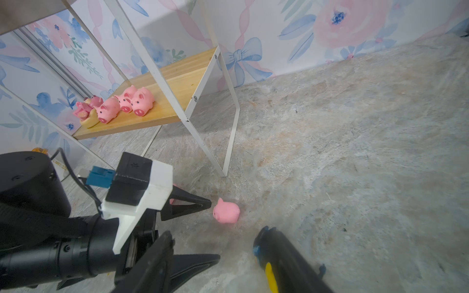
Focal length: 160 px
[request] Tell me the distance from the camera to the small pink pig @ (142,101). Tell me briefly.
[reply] 25.5 centimeters.
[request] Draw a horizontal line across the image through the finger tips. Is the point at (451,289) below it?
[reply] Yes.
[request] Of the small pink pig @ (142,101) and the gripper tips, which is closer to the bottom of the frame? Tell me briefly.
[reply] The gripper tips are nearer the bottom of the frame than the small pink pig @ (142,101).
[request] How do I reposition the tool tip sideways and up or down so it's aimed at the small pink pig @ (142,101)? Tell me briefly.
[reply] Translate 12.9 centimeters left and 3.3 centimeters up.
